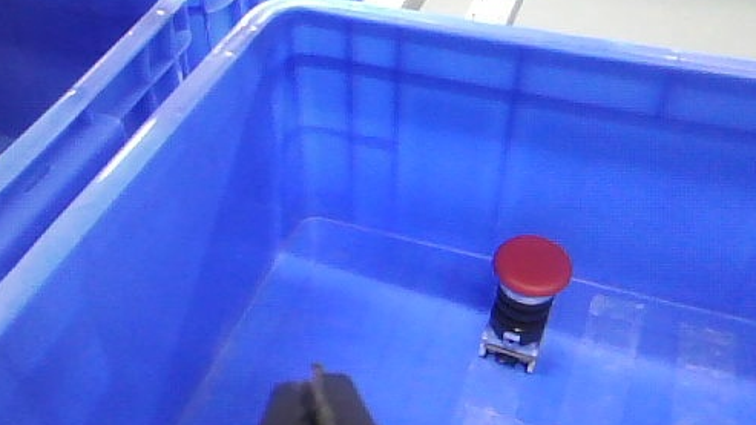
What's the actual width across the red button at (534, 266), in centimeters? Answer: 3.8 cm.
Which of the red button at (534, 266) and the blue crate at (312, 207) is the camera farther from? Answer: The blue crate.
